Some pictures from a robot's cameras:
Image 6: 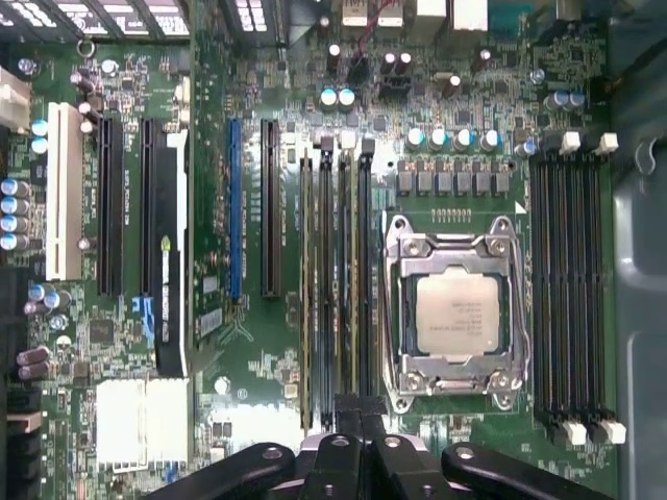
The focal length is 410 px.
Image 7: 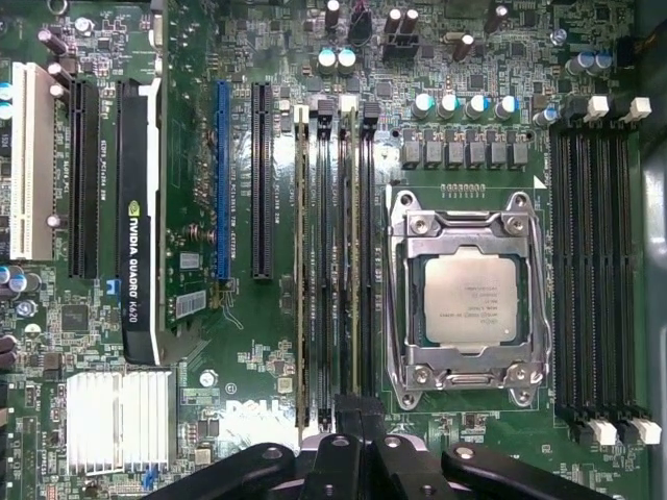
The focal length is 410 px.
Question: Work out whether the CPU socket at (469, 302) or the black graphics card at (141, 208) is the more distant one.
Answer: The CPU socket.

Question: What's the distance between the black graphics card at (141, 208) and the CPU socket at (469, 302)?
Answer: ~142 mm.

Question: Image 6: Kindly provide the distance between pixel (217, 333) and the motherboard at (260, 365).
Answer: ~35 mm.

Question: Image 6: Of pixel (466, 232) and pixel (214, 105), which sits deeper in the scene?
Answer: Pixel (466, 232).

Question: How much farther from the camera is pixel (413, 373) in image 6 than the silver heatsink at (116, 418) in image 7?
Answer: 33 mm.

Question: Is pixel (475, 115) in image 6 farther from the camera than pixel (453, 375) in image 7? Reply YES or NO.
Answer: YES.

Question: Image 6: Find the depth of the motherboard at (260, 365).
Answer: ~213 mm.

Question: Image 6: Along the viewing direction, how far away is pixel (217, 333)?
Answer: ~190 mm.

